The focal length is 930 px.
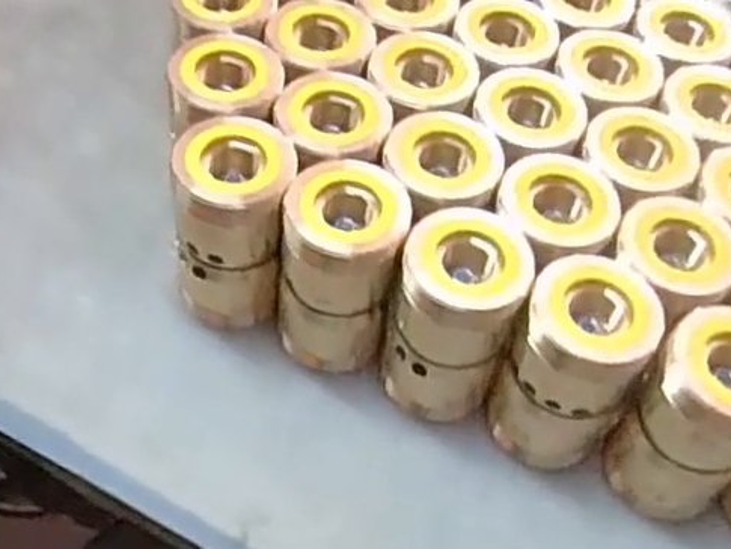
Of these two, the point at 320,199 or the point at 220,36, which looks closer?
the point at 320,199

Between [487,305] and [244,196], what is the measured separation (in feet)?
0.278

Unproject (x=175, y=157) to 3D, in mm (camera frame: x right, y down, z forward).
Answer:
(-62, -38, 306)

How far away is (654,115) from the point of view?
13.61 inches

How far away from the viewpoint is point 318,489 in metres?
0.312

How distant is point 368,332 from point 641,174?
0.111 metres

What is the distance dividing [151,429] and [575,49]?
21.5 centimetres

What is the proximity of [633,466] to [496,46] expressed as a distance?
16.5 cm

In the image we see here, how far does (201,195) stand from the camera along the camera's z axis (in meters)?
0.298

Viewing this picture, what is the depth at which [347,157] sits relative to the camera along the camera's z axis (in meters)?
0.314

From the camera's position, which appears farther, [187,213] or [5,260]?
[5,260]

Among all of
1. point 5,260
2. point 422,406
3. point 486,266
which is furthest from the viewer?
point 5,260

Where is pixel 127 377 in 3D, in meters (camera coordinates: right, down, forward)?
(-0.087, 0.038, 0.338)

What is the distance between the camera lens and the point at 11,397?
1.079 feet

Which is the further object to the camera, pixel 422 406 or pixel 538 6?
pixel 538 6

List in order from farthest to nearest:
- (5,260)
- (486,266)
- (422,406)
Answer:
(5,260) > (422,406) > (486,266)

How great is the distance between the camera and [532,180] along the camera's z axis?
317 millimetres

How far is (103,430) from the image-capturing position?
0.324 m

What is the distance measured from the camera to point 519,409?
12.22 inches

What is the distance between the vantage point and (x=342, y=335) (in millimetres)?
326

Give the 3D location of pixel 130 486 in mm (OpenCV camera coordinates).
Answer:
(-78, 71, 311)

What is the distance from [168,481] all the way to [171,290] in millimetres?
78

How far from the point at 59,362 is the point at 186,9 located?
13.9 cm
